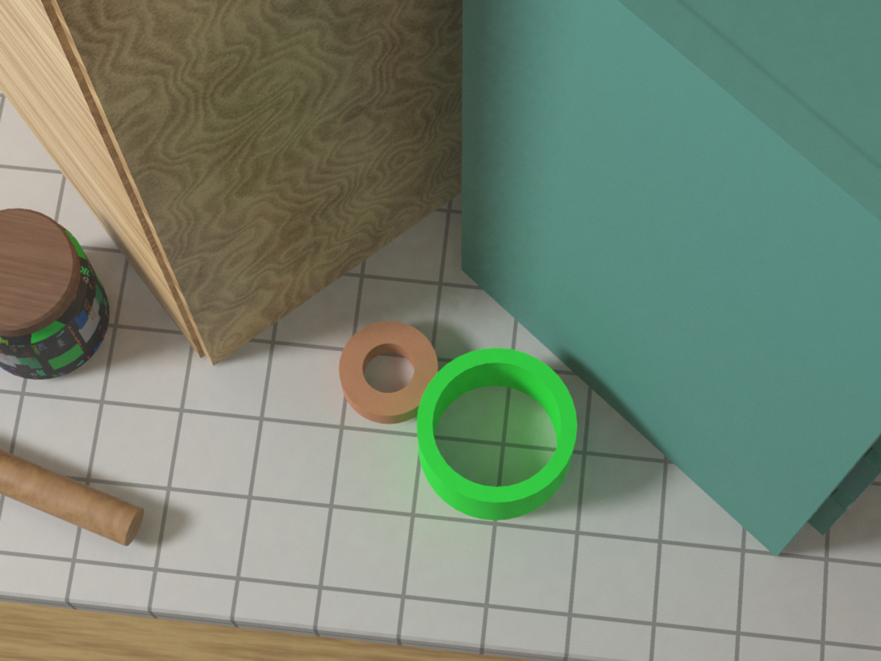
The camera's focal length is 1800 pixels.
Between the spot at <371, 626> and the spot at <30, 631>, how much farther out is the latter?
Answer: 37 inches
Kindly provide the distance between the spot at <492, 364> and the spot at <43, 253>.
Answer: 11 inches
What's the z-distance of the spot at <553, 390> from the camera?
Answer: 42 inches
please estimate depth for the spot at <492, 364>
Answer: 42 inches
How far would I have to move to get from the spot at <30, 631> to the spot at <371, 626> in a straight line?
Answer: 41 inches
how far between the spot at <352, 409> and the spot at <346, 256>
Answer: 4 inches
